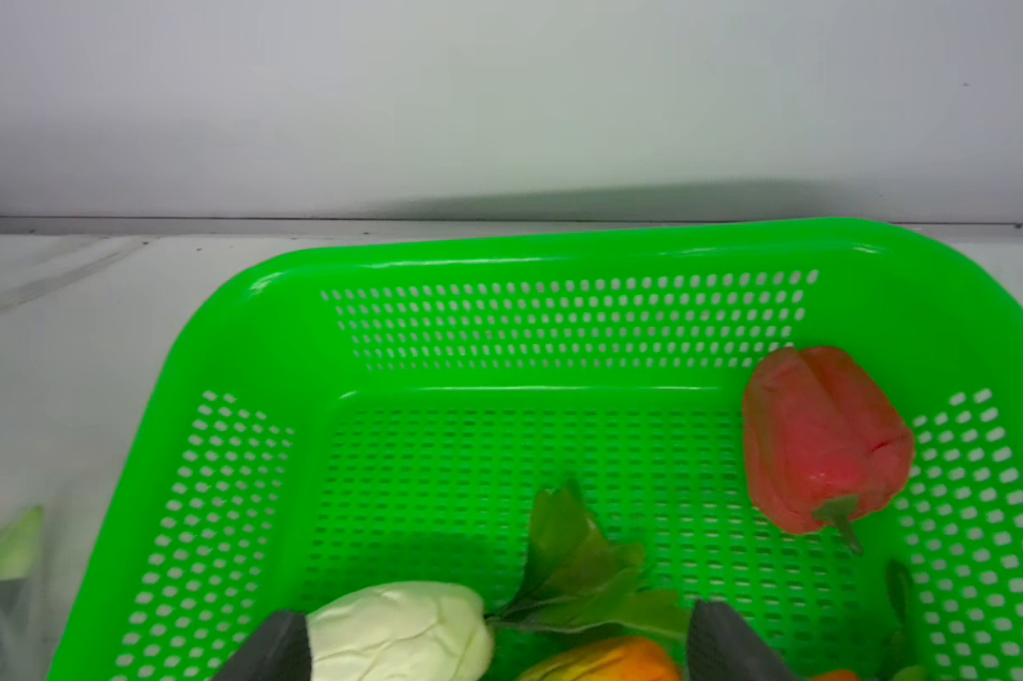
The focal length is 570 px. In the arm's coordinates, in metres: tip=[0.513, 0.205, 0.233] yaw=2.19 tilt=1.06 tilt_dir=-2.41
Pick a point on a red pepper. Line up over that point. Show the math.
Red pepper: at (822, 433)
Spot straight below the gripper: (569, 676)
Offset right in the picture ≈ 0.116 m
Offset up in the picture ≈ 0.082 m
Picture right, in the arm's axes = (cos(yaw), sin(yaw)) = (cos(2.19), sin(2.19)) = (-0.580, 0.814)
Picture up, in the arm's axes = (-sin(yaw), cos(yaw)) = (-0.814, -0.580)
Move = offset right × picture right + offset up × picture up = 0.116 × (-0.580, 0.814) + 0.082 × (-0.814, -0.580) = (-0.134, 0.047) m
Target = tip + move = (0.513, 0.205) + (-0.134, 0.047) = (0.379, 0.252) m
Length of the move = √((-0.134)² + 0.047²) = 0.142 m
Lined up to begin with (within 0.02 m)? 0.142 ≥ 0.02, so no
